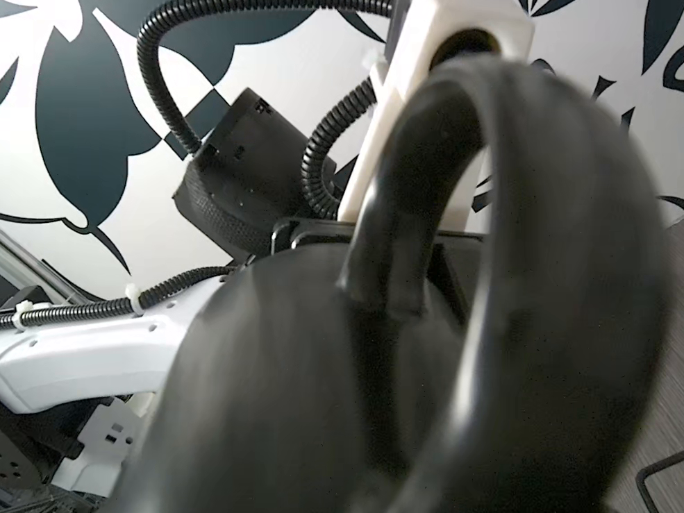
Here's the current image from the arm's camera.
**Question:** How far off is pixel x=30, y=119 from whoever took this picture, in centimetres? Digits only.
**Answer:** 60.2

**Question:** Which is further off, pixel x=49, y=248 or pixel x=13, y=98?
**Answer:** pixel x=49, y=248

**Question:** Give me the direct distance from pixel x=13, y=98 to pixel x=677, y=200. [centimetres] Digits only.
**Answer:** 86.5

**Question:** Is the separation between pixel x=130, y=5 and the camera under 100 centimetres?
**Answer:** yes

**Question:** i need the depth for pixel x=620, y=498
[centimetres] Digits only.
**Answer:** 39.5

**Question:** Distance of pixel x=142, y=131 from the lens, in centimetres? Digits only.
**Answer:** 60.2

